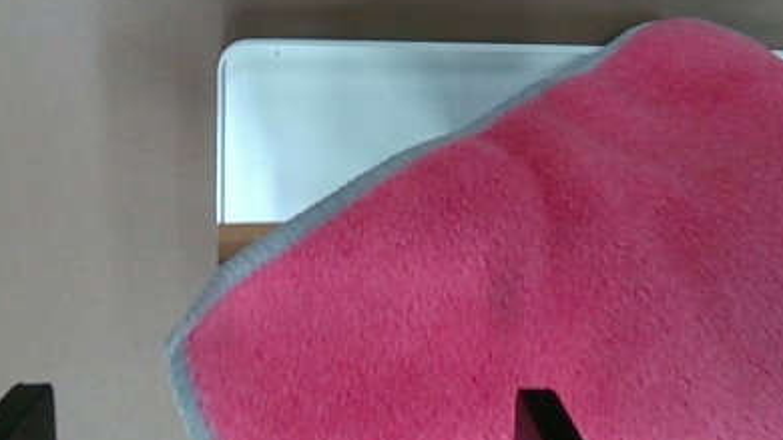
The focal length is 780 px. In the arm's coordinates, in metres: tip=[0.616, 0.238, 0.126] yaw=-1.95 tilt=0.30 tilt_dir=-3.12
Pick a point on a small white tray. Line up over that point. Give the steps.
Small white tray: pixel (316, 111)
Going straight down, the gripper lands at: (286, 382)
Offset right in the image ≈ 0.018 m
Offset up in the image ≈ 0.016 m
Image right, in the arm's axes = (cos(yaw), sin(yaw)) = (cos(-1.95), sin(-1.95)) = (-0.370, -0.929)
Image up, in the arm's axes = (-sin(yaw), cos(yaw)) = (0.929, -0.370)
Move = offset right × image right + offset up × image up = 0.018 × (-0.370, -0.929) + 0.016 × (0.929, -0.370) = (0.008, -0.023) m
Target = tip + move = (0.616, 0.238) + (0.008, -0.023) = (0.624, 0.215) m
Distance to move = √(0.008² + (-0.023)²) = 0.024 m
Lined up to begin with (within 0.02 m)? 0.024 ≥ 0.02, so no
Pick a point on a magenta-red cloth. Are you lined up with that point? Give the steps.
Magenta-red cloth: pixel (677, 242)
Going straight down, the gripper lands at: (286, 382)
Offset right in the image ≈ 0.098 m
Offset up in the image ≈ 0.015 m
Image right, in the arm's axes = (cos(yaw), sin(yaw)) = (cos(-1.95), sin(-1.95)) = (-0.370, -0.929)
Image up, in the arm's axes = (-sin(yaw), cos(yaw)) = (0.929, -0.370)
Move = offset right × image right + offset up × image up = 0.098 × (-0.370, -0.929) + 0.015 × (0.929, -0.370) = (-0.022, -0.097) m
Target = tip + move = (0.616, 0.238) + (-0.022, -0.097) = (0.594, 0.141) m
Distance to move = √((-0.022)² + (-0.097)²) = 0.099 m
Lined up (within 0.02 m)? 0.099 ≥ 0.02, so no
